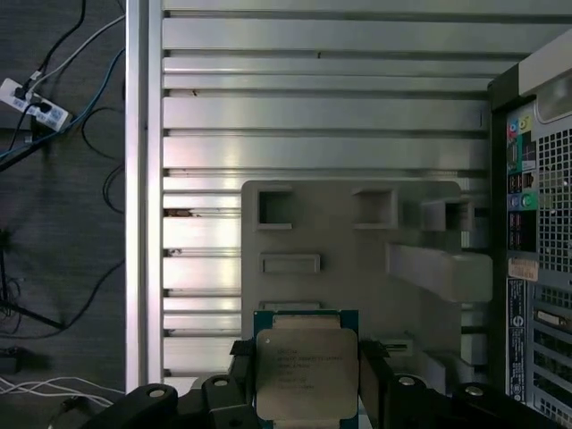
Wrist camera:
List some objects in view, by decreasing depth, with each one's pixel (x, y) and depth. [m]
- black cable: [118, 170], 1.156 m
- white power strip: [57, 117], 1.133 m
- black tripod: [5, 303], 1.055 m

